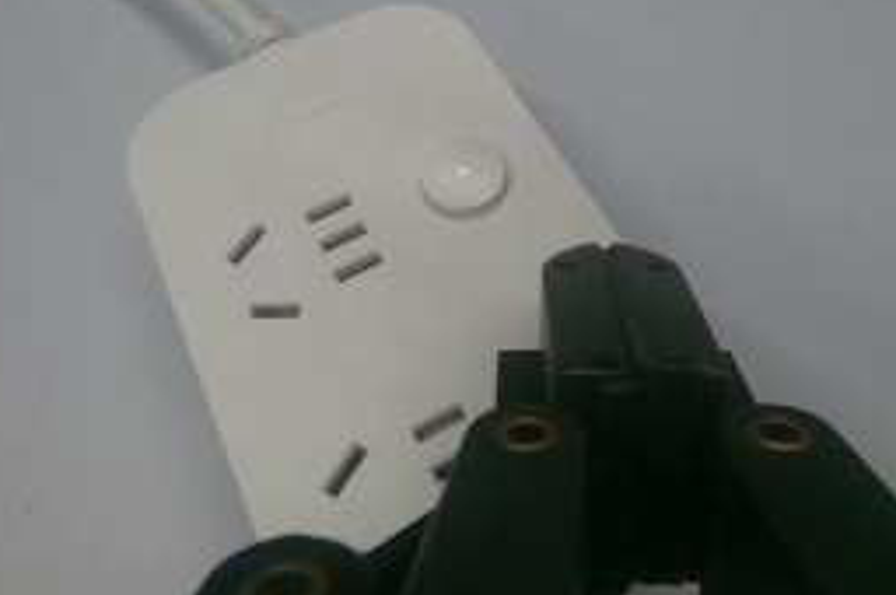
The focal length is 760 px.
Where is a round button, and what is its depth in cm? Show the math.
Location: (467, 176)
Edges: (421, 180), (505, 180)
Size in pixels = 505 − 421 = 84 px
Actual size ≈ 1.4 cm
Depth = focal length × actual size ÷ size in pixels = 760 × 1.4 ÷ 84 = 12.7 cm
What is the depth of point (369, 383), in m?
0.109
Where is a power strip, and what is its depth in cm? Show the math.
Location: (365, 201)
Edges: (190, 346), (590, 196)
Size in pixels = √((590 − 190)² + (346 − 196)²) = 427 px
Actual size ≈ 6.6 cm
Depth = focal length × actual size ÷ size in pixels = 760 × 6.6 ÷ 427 = 11.7 cm
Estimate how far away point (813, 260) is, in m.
0.151
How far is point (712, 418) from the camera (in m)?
0.073
